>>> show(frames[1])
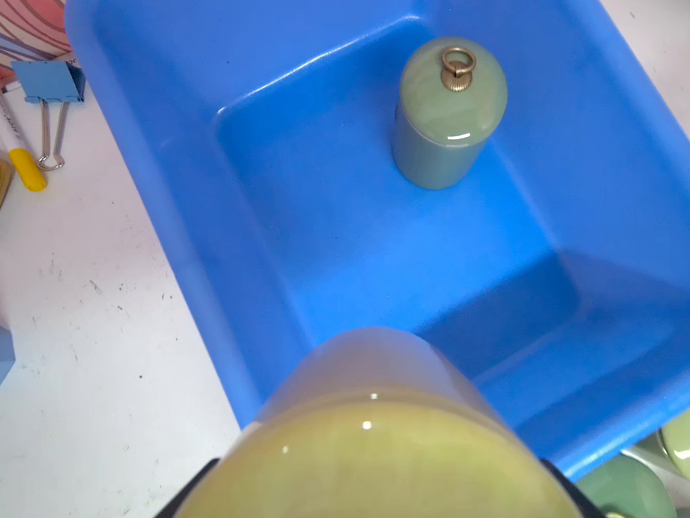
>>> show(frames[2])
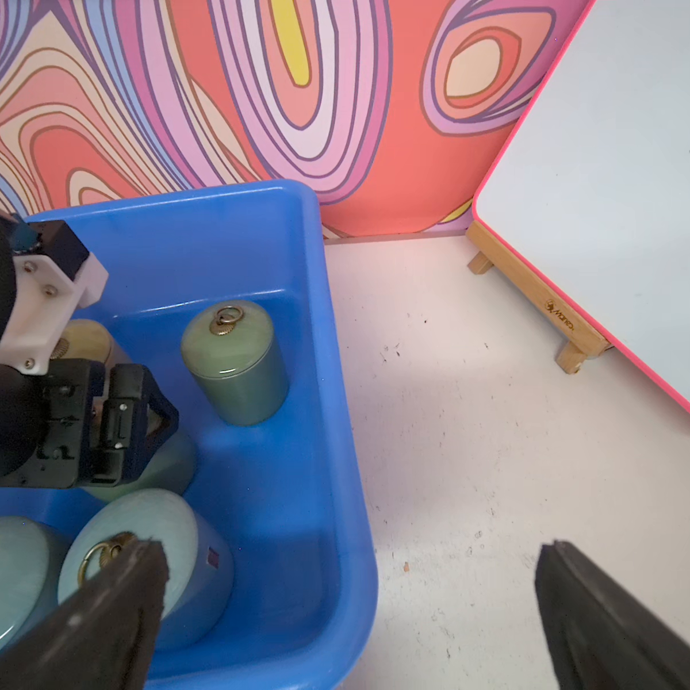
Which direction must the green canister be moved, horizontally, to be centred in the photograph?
Right.
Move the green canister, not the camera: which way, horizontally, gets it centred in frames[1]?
Left.
